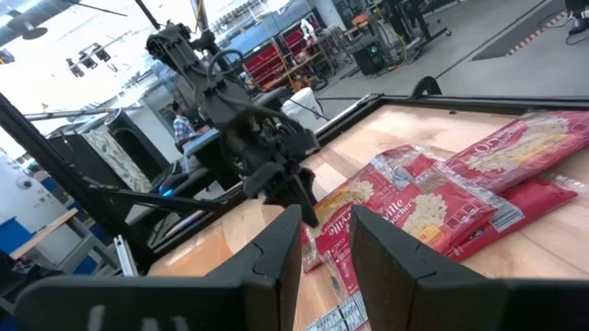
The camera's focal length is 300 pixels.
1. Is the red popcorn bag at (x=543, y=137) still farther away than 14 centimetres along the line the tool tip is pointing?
yes
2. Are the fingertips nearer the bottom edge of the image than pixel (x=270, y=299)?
no
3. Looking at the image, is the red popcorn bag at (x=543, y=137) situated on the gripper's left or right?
right
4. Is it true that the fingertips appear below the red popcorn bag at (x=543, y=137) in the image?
yes
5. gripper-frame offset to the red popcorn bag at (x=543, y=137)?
27.8 centimetres right, 3.3 centimetres down, 23.9 centimetres forward
